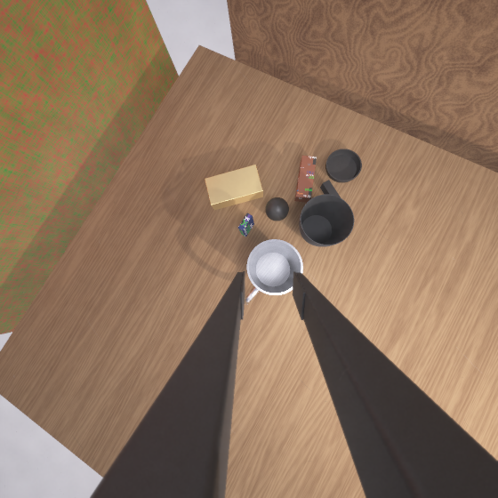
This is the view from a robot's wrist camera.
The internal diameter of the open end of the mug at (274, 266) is 7.5cm.
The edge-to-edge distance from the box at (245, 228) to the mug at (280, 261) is 4.1cm.
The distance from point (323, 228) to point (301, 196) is 7.3cm.
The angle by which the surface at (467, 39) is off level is 90°.
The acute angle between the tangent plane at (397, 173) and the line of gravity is 90°.
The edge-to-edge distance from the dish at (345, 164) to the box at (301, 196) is 2.0cm.
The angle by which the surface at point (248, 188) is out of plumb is 90°.
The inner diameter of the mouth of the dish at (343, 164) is 6.0cm.
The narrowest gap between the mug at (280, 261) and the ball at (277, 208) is 5.1cm.
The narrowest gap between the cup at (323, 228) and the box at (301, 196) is 2.0cm.
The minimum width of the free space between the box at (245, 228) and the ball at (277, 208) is 2.6cm.
